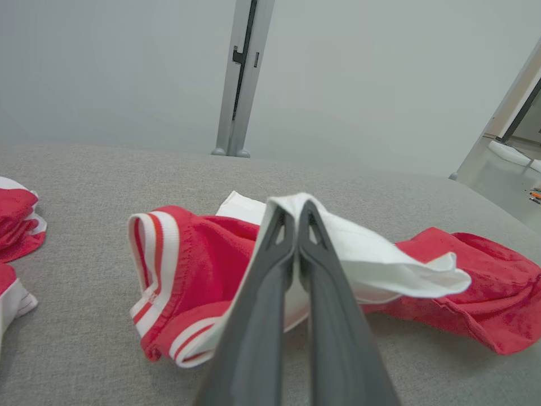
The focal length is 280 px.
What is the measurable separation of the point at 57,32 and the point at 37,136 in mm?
234

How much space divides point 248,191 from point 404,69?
0.700m

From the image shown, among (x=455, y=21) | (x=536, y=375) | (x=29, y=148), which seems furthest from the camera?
(x=455, y=21)

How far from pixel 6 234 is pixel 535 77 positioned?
15.054 ft

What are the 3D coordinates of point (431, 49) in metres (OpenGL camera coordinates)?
(0.476, 0.456, -0.761)

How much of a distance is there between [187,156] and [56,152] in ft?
0.548

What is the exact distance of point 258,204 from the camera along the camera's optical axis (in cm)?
34.1

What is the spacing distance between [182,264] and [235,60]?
62.0cm

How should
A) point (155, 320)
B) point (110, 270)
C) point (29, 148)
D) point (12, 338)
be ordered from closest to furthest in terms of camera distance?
point (155, 320), point (12, 338), point (110, 270), point (29, 148)

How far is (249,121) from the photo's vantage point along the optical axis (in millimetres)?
751

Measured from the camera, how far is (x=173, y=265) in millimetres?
152

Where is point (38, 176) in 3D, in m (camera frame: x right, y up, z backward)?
(-0.259, 0.030, -0.312)

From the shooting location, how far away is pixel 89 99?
609 millimetres

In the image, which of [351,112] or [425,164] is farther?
[425,164]

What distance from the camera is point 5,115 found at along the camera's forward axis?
58.1cm

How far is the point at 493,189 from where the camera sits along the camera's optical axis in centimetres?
195.8

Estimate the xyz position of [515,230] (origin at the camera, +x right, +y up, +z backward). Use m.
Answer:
(0.484, -0.055, -0.504)

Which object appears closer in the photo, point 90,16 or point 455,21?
point 90,16

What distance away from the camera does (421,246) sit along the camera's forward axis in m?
0.312

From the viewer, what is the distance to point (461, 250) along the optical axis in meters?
0.311

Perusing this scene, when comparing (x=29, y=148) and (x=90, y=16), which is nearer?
(x=29, y=148)

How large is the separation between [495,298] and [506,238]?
295 mm

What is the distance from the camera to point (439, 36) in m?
0.743
